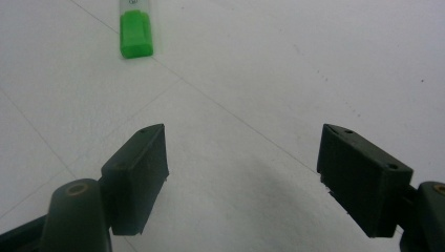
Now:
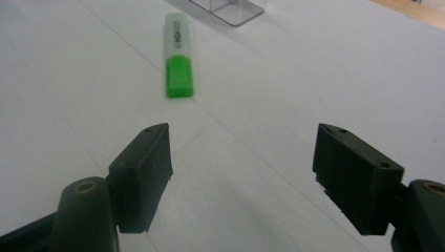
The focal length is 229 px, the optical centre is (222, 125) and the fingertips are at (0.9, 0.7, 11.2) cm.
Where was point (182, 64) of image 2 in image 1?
[137, 18]
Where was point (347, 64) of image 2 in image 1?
[325, 11]
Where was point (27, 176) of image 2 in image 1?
out of view
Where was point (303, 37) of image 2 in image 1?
out of view
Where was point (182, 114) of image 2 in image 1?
[140, 75]
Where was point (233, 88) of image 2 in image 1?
[199, 43]
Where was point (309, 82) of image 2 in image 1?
[284, 31]
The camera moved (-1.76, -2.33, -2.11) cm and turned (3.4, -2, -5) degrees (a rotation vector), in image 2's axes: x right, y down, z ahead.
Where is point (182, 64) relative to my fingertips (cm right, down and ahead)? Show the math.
Same point in image 1: (137, 18)
Lens distortion: small
Without the rotation = (137, 18) rotated by (-3.4, 2, 5) degrees = (157, 29)
Parallax in y = 29 - 64 = -35 px
Pixels from centre = 29 - 125 = -96 px
Depth = (focal length × move down - pixels from centre × move ahead) / parallax = (229 × (-2.33) - (-96) × (-2.11)) / (-35) = (-533.57 - 202.56) / (-35) = -736.13 / (-35) = 21.0 cm
Right of the camera = (x - centre x) × depth / focal length = (182 - 222) × 21.0 / 229 = -3.7 cm
Down from the camera = (y - centre y) × depth / focal length = (64 - 125) × 21.0 / 229 = -5.6 cm
From the fingertips = (right, down, depth) - fingertips = (-3.7, -5.6, 21.0) - (0.9, 0.7, 11.2) = (-4.6, -6.3, 9.8) cm
Between the fingers? no
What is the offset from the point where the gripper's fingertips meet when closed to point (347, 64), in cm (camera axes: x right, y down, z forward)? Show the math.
Same point in image 1: (325, 11)
Lens distortion: small
Without the rotation = (325, 11) rotated by (-3.4, 2, 5) degrees = (341, 35)
Parallax in y = 35 - 64 = -29 px
Pixels from centre = 35 - 125 = -90 px
Depth = (focal length × move down - pixels from centre × move ahead) / parallax = (229 × (-2.33) - (-90) × (-2.11)) / (-29) = (-533.57 - 189.9) / (-29) = -723.47 / (-29) = 24.9 cm
Right of the camera ≈ 13.8 cm
Down from the camera ≈ -6.7 cm
From the fingertips = (right, down, depth) - fingertips = (13.8, -6.7, 24.9) - (0.9, 0.7, 11.2) = (12.9, -7.4, 13.7) cm
Between the fingers? no
